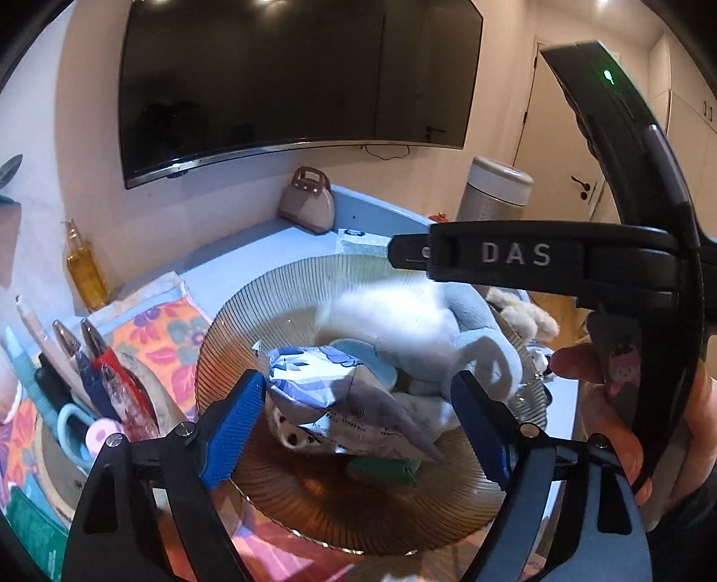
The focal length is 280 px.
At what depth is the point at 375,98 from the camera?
393 mm

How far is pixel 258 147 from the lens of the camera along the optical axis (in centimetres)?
29.2

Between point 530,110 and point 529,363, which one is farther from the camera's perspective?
point 530,110

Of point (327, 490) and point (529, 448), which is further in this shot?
point (327, 490)

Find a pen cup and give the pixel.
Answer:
(90, 403)

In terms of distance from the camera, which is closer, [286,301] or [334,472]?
[334,472]

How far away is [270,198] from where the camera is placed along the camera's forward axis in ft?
1.55

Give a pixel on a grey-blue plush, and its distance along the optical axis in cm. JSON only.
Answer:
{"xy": [457, 340], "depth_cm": 21.9}

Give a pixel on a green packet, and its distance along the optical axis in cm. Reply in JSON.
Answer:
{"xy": [386, 470], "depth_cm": 16.8}

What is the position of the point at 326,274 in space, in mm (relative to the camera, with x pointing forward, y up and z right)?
(294, 26, -31)

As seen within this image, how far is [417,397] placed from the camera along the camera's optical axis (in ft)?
0.73

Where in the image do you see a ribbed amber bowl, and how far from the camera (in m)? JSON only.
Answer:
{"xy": [251, 314], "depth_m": 0.231}

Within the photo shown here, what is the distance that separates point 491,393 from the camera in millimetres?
188

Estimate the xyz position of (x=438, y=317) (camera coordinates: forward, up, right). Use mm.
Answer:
(233, -16, 72)

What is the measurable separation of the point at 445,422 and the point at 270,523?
0.16 metres

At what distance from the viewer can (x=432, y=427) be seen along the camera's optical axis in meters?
0.20

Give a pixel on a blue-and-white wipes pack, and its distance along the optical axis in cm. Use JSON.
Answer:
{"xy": [323, 381], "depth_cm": 12.5}

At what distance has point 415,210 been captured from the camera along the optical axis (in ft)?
3.20

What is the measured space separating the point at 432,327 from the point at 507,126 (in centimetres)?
201.4

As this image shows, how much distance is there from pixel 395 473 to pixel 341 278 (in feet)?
0.67

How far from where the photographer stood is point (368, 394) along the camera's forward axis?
13.4 cm

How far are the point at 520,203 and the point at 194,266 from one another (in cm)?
42.9
